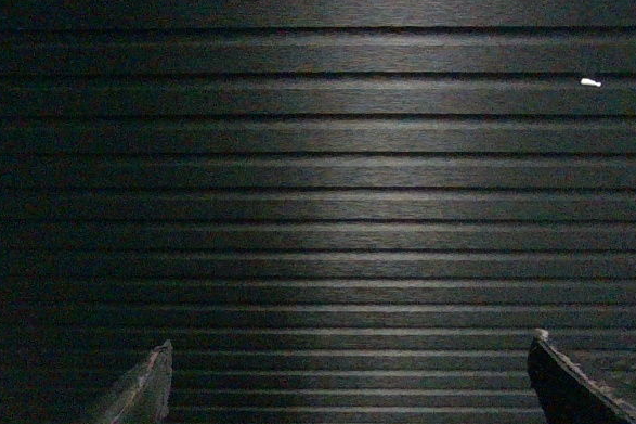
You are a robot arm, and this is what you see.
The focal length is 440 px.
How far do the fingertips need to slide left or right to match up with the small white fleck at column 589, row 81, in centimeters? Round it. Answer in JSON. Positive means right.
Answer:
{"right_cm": 15}
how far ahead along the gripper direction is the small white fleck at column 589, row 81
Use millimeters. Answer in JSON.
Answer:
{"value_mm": 186}
